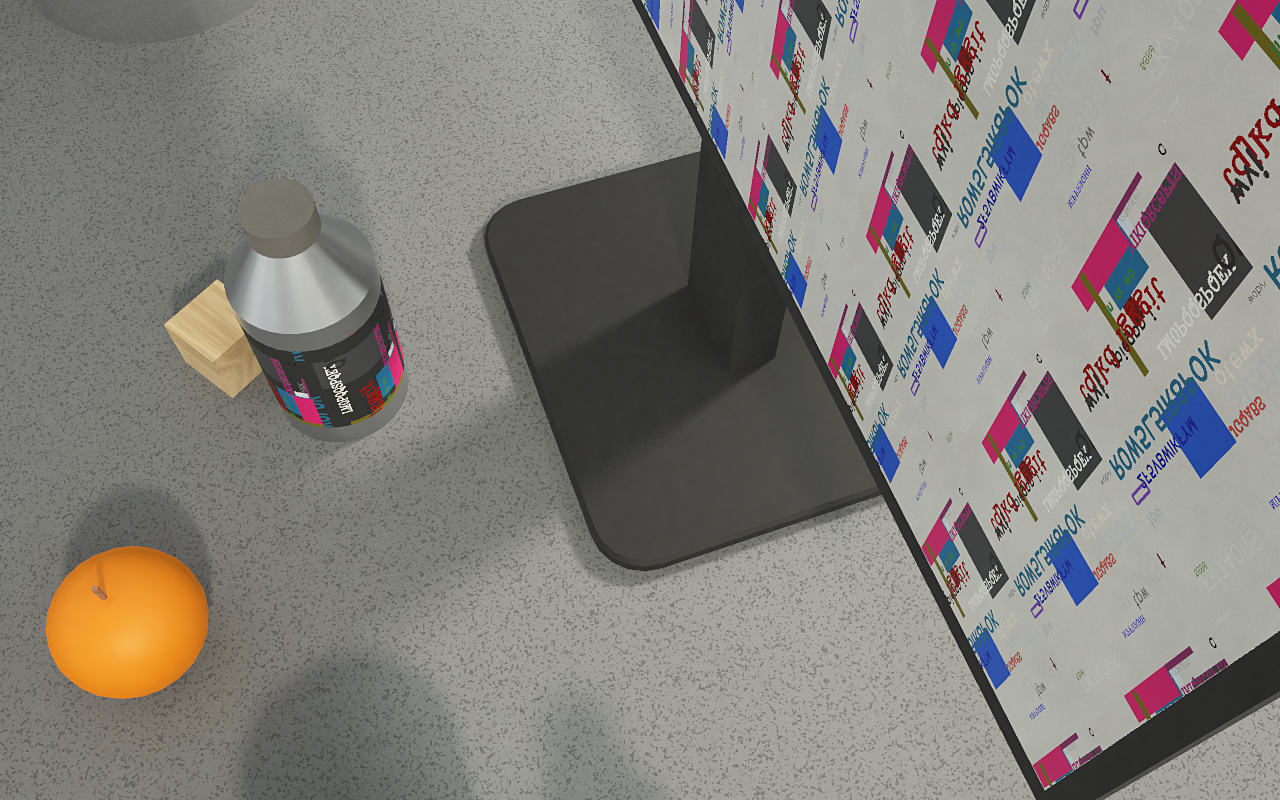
Is the bottle at (315, 314) farther from the camera than the spot at pixel (413, 328), or is it the other way around?
[1] the spot at pixel (413, 328)
[2] the bottle at (315, 314)
[1]
Is the monitor at (960, 332) farther from the camera than the block at (214, 340), or is it the other way around?
[1] the block
[2] the monitor
[1]
Is the spot at pixel (961, 46) farther from the camera than the spot at pixel (406, 8), or is it the other way around?
[1] the spot at pixel (961, 46)
[2] the spot at pixel (406, 8)
[2]
Is the spot at pixel (677, 182) farther from the camera than the spot at pixel (821, 475), or is it the other way around?
[1] the spot at pixel (677, 182)
[2] the spot at pixel (821, 475)
[1]
